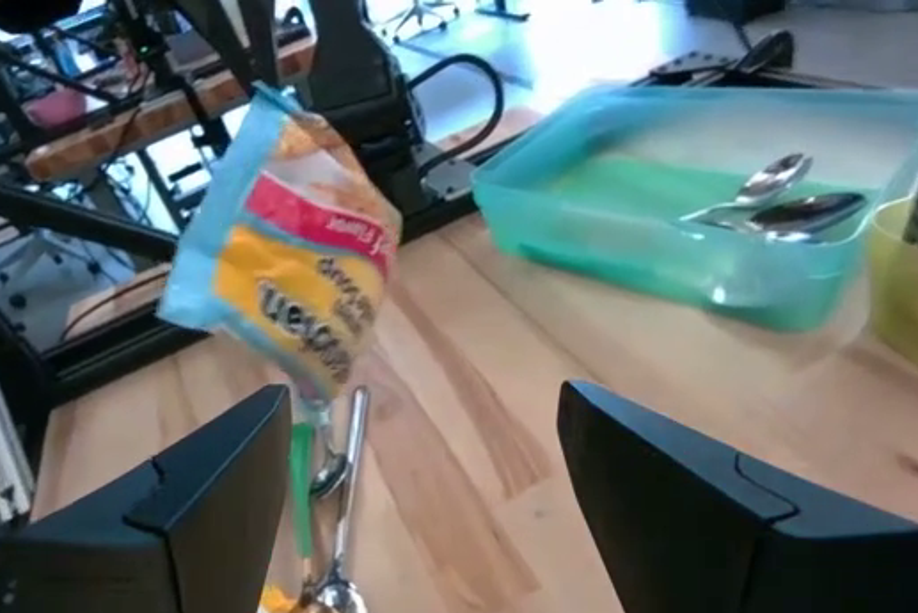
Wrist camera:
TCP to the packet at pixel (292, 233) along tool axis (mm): 111
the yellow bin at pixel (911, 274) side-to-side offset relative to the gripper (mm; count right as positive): +242
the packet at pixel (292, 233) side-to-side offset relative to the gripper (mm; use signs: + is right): -44
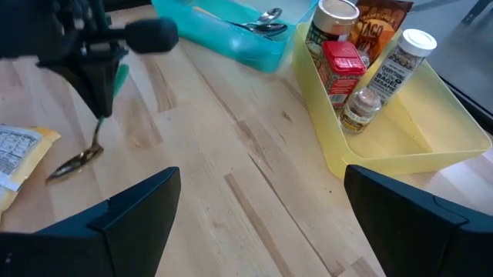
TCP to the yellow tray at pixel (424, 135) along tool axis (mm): 259
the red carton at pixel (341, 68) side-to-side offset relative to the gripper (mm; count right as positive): +111
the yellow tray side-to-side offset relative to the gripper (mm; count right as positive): +257
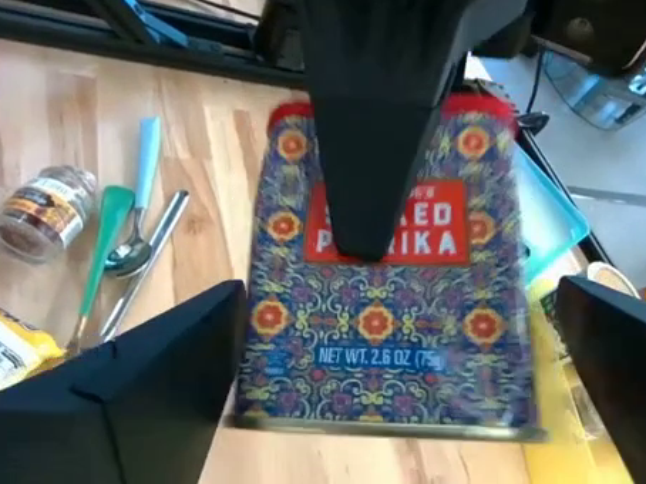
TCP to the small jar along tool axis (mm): 155
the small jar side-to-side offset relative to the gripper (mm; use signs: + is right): -203
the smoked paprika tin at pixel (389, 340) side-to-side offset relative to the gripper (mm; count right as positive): -7
